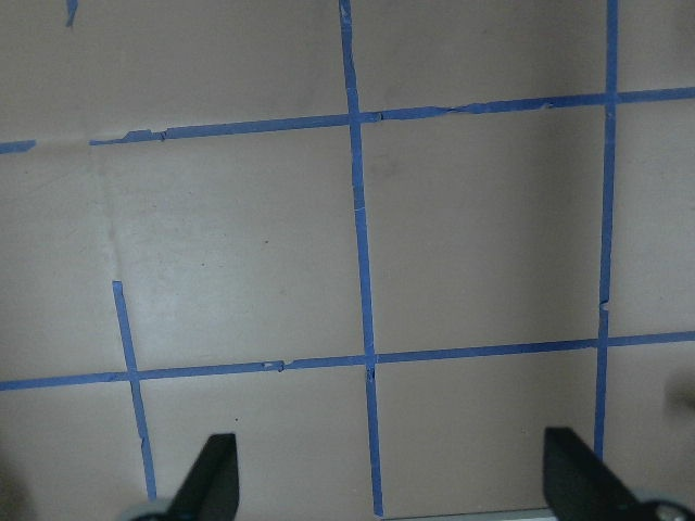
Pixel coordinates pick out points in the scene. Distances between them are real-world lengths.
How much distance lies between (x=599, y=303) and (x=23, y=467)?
63.9cm

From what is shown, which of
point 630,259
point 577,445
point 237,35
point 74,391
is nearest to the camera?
point 577,445

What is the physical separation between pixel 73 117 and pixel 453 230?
0.375 m

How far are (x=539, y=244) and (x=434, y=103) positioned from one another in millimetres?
170

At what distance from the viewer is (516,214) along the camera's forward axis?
0.489 meters

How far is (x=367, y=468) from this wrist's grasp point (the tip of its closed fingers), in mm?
423

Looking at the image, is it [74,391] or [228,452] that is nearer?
[228,452]

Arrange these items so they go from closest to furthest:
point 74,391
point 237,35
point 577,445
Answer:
point 577,445, point 237,35, point 74,391

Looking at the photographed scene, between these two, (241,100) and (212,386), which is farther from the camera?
(212,386)

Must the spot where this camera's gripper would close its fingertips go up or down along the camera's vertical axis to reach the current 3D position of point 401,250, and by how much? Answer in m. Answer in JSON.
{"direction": "up", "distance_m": 0.068}

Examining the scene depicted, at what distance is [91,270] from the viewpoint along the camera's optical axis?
502mm

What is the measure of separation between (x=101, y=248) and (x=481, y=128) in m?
0.385

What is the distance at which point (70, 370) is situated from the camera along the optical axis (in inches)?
20.69

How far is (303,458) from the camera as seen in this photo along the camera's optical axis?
54.7cm

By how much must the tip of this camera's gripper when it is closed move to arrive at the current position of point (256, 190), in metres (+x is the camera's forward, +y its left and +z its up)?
(0.325, 0.101, 0.125)

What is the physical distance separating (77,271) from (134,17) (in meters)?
0.247

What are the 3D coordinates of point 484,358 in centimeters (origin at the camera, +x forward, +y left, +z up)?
(52.1, -13.9, -10.1)

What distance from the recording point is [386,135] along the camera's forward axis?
0.473m

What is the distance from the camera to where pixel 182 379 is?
0.527 metres

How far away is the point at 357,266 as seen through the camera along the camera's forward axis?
1.642ft

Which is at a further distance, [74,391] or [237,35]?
[74,391]

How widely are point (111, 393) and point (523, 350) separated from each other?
1.420ft

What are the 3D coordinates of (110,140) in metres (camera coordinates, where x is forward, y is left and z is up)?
(0.475, 0.225, 0.113)

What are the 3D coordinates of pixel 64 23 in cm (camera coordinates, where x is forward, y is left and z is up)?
(45.3, 25.7, 21.4)

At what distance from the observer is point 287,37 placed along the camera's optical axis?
45.5cm

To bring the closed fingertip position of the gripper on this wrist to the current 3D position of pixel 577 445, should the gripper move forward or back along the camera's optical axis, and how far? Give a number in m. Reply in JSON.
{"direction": "back", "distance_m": 0.030}

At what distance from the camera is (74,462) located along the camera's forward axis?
1.800 feet
